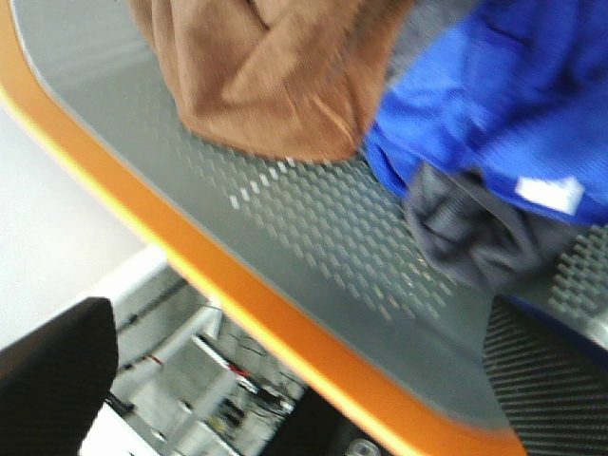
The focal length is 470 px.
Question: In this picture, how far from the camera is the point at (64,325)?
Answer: 0.098 m

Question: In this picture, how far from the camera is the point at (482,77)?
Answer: 0.238 m

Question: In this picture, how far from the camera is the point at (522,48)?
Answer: 0.225 m

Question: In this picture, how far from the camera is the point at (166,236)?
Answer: 0.248 m

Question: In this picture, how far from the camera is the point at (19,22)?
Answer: 0.280 m

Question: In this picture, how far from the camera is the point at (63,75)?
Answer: 0.297 m

